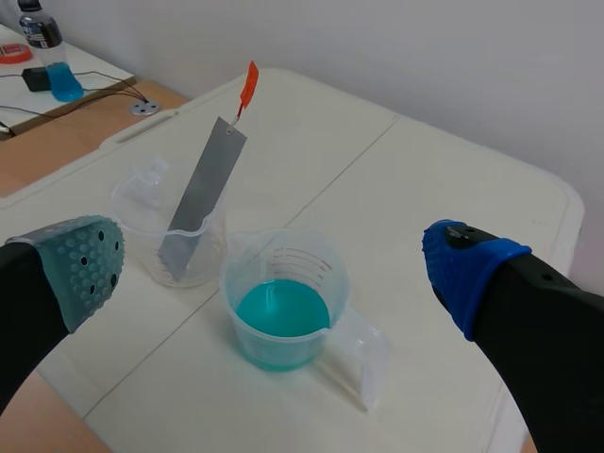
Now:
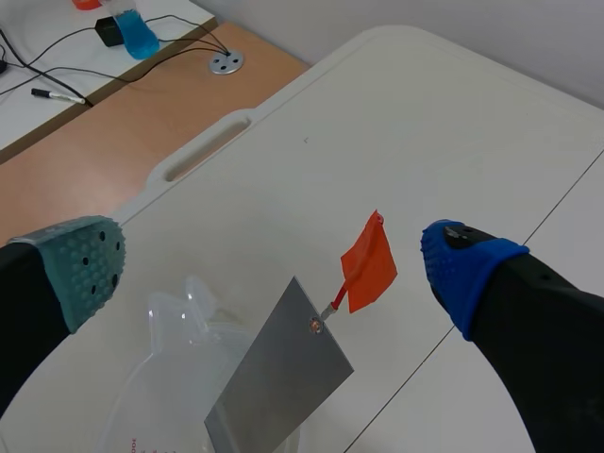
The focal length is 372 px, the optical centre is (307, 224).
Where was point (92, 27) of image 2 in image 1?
[19, 75]
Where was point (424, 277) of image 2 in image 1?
[294, 187]
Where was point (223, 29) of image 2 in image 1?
[141, 85]
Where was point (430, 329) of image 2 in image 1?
[299, 210]
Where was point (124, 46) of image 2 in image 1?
[49, 91]
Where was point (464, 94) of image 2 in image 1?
[317, 103]
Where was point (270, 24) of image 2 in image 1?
[183, 80]
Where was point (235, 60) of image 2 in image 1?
[153, 106]
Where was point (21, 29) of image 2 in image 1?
out of view
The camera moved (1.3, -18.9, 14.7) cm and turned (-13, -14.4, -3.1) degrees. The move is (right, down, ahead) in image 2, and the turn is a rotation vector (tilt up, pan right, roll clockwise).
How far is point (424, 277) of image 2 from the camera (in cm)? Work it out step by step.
In image 1: (294, 187)
Lens distortion: small
Without the rotation = (294, 187) rotated by (13, 14.4, 3.1) degrees = (396, 98)
Parallax in y = 98 - 277 = -179 px
Pixels from centre = 98 - 224 = -126 px
Depth = (focal length · move down - pixels from centre · move ahead) / parallax = (372 · (-18.9) - (-126) · 14.7) / (-179) = (-7030.8 - (-1852.2)) / (-179) = -5178.6 / (-179) = 28.9 cm
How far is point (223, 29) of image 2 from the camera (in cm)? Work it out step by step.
In image 1: (141, 85)
Lens distortion: small
Without the rotation = (141, 85) rotated by (13, 14.4, 3.1) degrees = (242, -13)
Parallax in y = -13 - 29 = -42 px
Pixels from centre = -13 - 224 = -237 px
Depth = (focal length · move down - pixels from centre · move ahead) / parallax = (372 · (-18.9) - (-237) · 14.7) / (-42) = (-7030.8 - (-3483.9)) / (-42) = -3546.9 / (-42) = 84.5 cm
